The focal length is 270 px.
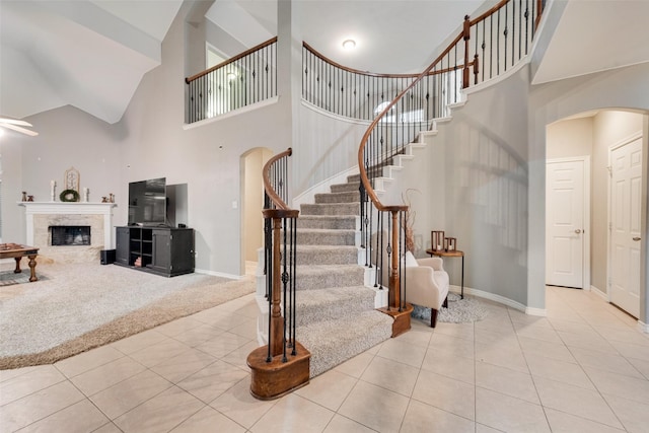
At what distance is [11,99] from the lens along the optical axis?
18.4ft

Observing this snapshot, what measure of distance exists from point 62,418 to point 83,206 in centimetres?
666

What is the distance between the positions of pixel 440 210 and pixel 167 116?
583 cm

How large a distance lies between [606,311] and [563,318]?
71cm

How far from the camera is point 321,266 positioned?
3004 mm

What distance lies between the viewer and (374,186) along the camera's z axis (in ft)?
13.2

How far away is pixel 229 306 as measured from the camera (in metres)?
3.42

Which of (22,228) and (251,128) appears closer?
(251,128)

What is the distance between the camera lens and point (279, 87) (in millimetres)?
4227

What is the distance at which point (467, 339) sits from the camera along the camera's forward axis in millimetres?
2523

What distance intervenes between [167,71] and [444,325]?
7.03 metres

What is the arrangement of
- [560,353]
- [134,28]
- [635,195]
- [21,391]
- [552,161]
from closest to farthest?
[21,391] < [560,353] < [635,195] < [552,161] < [134,28]

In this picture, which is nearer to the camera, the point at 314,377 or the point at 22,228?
the point at 314,377

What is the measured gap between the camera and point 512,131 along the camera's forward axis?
331 cm

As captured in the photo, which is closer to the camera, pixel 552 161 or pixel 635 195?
pixel 635 195

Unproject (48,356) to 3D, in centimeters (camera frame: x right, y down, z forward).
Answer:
(-225, 114, 218)

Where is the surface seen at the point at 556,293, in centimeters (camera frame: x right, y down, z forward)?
(338, 112, 391)

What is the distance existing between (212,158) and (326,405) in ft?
15.2

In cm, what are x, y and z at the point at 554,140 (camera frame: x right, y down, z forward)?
(357, -118, 417)

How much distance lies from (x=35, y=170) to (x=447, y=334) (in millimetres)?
8806

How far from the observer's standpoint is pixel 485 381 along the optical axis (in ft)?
6.17

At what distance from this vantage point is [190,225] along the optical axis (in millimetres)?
5406

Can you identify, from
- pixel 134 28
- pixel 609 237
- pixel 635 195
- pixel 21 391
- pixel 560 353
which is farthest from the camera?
pixel 134 28
